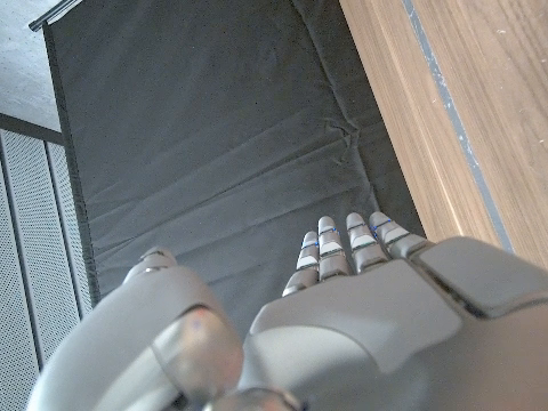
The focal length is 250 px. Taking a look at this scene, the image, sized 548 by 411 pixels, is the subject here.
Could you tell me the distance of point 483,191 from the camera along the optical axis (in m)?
0.264

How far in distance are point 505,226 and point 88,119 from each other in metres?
1.021

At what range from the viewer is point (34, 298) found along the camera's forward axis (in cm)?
121.0

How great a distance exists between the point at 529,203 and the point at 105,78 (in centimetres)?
101.8

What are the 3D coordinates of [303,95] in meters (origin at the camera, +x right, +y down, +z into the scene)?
(0.073, -0.244, 0.616)

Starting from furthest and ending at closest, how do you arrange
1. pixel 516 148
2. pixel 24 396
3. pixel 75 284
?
1. pixel 75 284
2. pixel 24 396
3. pixel 516 148

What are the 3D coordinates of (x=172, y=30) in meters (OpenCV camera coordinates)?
(-0.282, -0.457, 0.763)

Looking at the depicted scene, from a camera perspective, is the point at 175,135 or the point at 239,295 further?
the point at 175,135

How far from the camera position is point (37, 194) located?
138.4cm

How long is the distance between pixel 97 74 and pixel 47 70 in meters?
0.606

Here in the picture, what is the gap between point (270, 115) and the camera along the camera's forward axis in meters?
0.638

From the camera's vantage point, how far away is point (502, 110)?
0.203m

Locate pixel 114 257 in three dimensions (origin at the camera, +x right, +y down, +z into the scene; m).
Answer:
(-0.431, 0.132, 0.735)

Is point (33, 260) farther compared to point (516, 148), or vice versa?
point (33, 260)

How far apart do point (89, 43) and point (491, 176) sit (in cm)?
109.8

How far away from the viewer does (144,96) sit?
30.31 inches

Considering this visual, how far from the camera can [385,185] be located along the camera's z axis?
536 mm

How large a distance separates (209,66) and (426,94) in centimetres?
57.3

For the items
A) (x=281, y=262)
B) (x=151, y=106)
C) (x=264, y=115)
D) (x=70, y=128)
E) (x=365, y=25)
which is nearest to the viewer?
(x=365, y=25)

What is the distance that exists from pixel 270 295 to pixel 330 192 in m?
0.260

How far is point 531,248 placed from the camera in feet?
0.711

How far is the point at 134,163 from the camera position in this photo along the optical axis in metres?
0.753

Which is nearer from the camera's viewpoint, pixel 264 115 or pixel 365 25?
pixel 365 25
